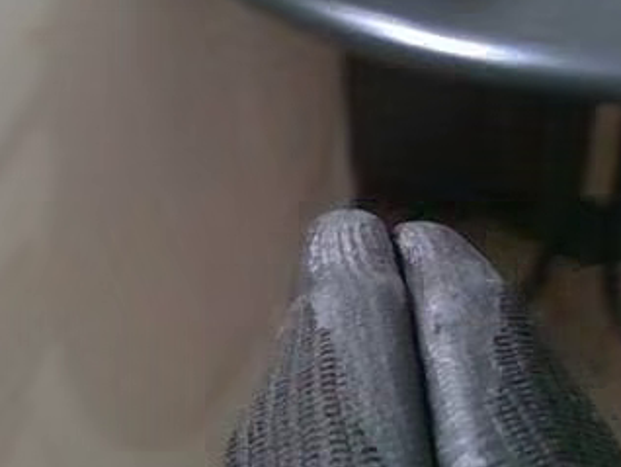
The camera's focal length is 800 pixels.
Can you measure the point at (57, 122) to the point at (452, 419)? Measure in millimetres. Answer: 468 millimeters
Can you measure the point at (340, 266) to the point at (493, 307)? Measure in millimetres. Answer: 17 millimeters
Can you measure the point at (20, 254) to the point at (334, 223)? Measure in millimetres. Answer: 422 millimeters
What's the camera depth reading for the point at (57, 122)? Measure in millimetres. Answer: 493 millimeters
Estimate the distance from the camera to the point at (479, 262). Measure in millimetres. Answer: 83 millimeters
